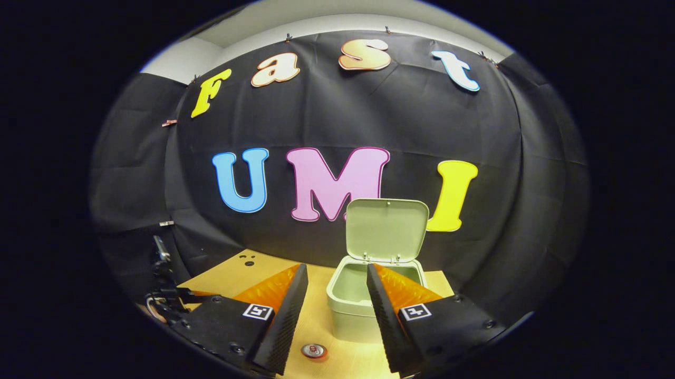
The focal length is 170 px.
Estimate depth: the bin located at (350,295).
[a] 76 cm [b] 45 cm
b

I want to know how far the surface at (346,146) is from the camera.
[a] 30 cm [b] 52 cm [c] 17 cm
b

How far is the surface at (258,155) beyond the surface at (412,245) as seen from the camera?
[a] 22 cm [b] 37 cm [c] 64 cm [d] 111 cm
a

